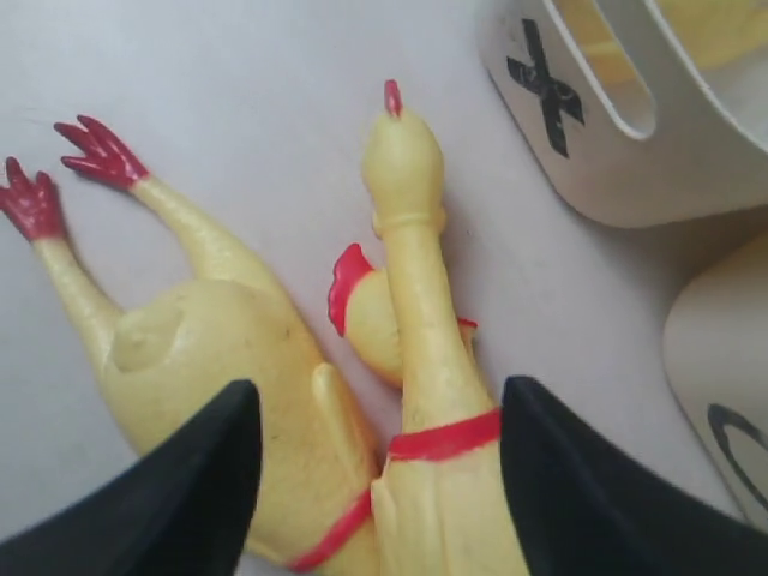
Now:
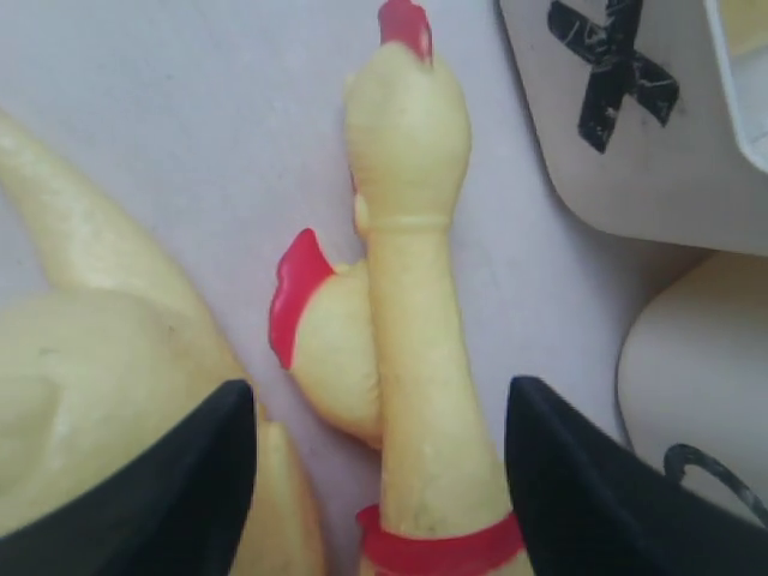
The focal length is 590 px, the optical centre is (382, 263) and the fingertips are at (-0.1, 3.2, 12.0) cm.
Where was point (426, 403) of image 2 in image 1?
[420, 341]
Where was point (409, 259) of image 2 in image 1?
[402, 245]
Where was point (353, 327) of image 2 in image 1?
[382, 302]
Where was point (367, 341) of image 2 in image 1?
[392, 311]
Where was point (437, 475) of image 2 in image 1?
[427, 387]
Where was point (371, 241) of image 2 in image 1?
[384, 239]
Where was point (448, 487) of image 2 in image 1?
[433, 394]
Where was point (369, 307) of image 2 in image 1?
[389, 287]
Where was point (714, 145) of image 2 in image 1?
[610, 130]
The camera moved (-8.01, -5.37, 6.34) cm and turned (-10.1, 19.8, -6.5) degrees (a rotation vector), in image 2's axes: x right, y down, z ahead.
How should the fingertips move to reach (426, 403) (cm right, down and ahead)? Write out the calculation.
Same point in image 1: (420, 341)
Lens distortion: small
Without the rotation = (420, 341) rotated by (10.1, -19.8, 6.5) degrees = (208, 229)
Parallax in x = 208 - 426 = -218 px
Pixels from centre = 208 - 382 = -174 px
Depth = (focal length × move right - pixels from centre × move ahead) / parallax = (590 × (-8.01) - (-174) × 6.34) / (-218) = (-4725.9 - (-1103.16)) / (-218) = -3622.74 / (-218) = 16.6 cm
Right of the camera = (x - centre x) × depth / focal length = (426 - 382) × 16.6 / 590 = 1.2 cm
Down from the camera = (y - centre y) × depth / focal length = (403 - 263) × 16.6 / 590 = 3.9 cm
Offset = (right, down, depth) - fingertips = (1.2, 3.9, 16.6) - (-0.1, 3.2, 12.0) = (1.3, 0.7, 4.6) cm
Is that point where the fingertips would close? no
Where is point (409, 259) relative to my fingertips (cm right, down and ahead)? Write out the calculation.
Same point in image 1: (402, 245)
Lens distortion: small
Without the rotation = (402, 245) rotated by (10.1, -19.8, 6.5) degrees = (198, 125)
Parallax in x = 198 - 409 = -211 px
Pixels from centre = 198 - 382 = -184 px
Depth = (focal length × move right - pixels from centre × move ahead) / parallax = (590 × (-8.01) - (-184) × 6.34) / (-211) = (-4725.9 - (-1166.56)) / (-211) = -3559.34 / (-211) = 16.9 cm
Right of the camera = (x - centre x) × depth / focal length = (409 - 382) × 16.9 / 590 = 0.8 cm
Down from the camera = (y - centre y) × depth / focal length = (259 - 263) × 16.9 / 590 = -0.1 cm
Offset = (right, down, depth) - fingertips = (0.8, -0.1, 16.9) - (-0.1, 3.2, 12.0) = (0.9, -3.3, 4.9) cm
Is that point where the fingertips would close? no
